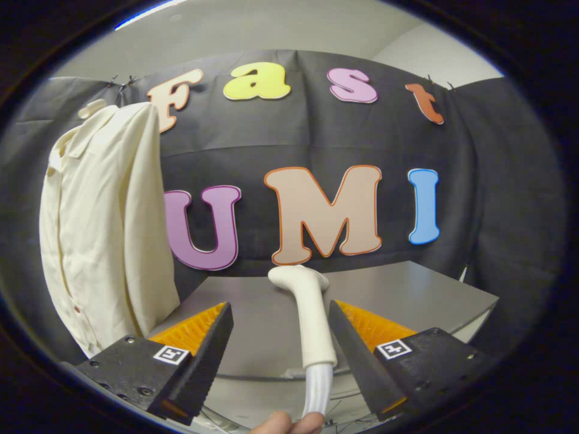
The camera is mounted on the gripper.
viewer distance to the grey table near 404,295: 27.8 centimeters
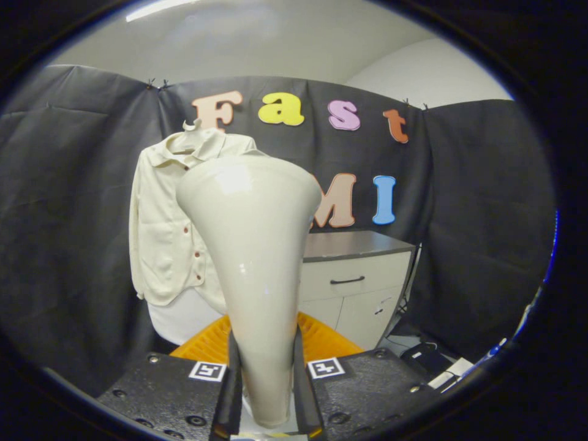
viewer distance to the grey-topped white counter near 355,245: 64.5 centimeters
